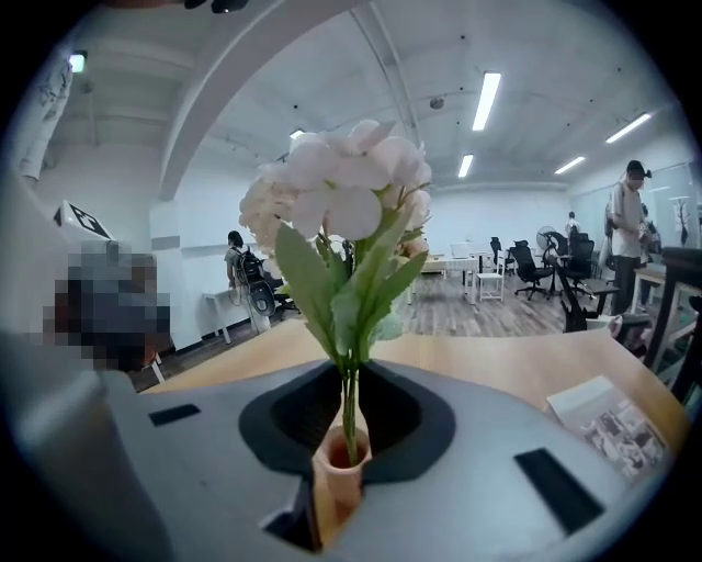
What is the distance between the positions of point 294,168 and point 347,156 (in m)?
0.03

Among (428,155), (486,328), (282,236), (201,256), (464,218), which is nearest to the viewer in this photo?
(282,236)

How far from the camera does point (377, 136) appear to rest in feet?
0.24

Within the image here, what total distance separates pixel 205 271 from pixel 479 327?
3.93 meters

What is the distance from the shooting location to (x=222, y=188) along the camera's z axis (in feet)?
7.30

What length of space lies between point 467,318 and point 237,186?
14.228 feet

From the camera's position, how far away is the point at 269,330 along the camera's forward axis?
2.049 feet

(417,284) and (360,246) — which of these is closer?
(360,246)

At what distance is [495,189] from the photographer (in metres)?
3.73

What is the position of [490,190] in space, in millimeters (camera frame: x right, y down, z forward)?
(4295, -2691, 3803)

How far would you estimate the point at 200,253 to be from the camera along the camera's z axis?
2026 mm

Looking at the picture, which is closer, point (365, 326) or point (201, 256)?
point (365, 326)

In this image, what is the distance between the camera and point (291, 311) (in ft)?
10.81

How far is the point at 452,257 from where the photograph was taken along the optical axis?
2667 mm

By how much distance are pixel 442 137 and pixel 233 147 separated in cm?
438.7

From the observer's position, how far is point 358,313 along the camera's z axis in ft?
0.27

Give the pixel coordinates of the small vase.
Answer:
(337,476)

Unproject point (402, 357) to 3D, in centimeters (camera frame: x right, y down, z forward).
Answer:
(13.0, 20.0, 38.5)
